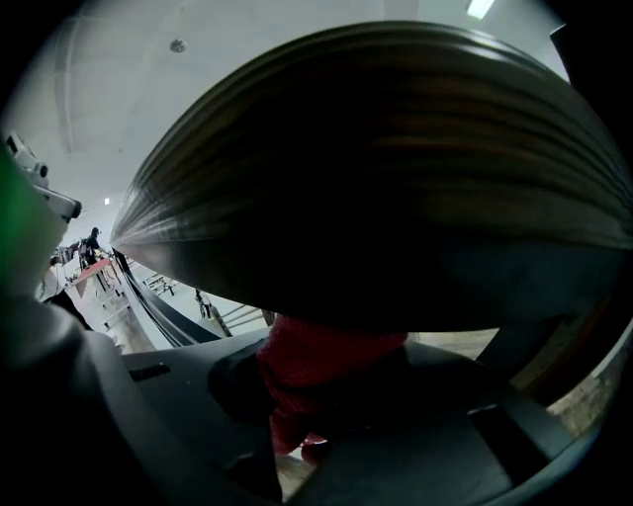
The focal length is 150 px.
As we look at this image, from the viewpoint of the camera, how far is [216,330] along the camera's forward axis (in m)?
3.940
